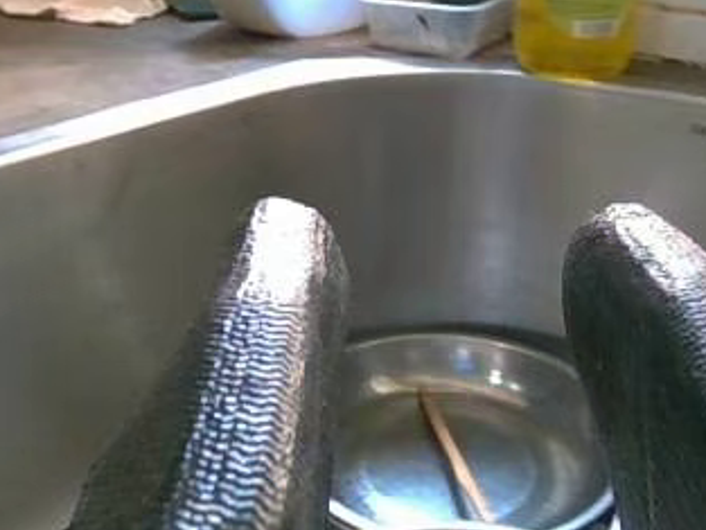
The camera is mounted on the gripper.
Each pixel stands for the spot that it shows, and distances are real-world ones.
the point at column 102, row 269–the point at column 244, row 10 distance: 0.239 m
the point at column 120, row 188 distance to camera: 0.437 m
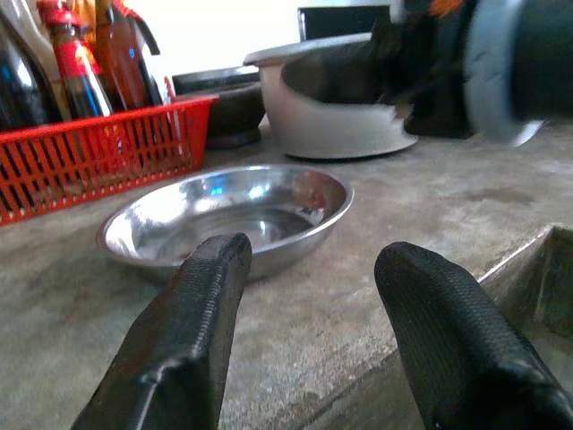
the point at column 157, row 141–the point at column 273, row 93 distance: 0.141 m
the point at column 273, row 93 distance to camera: 0.405 m
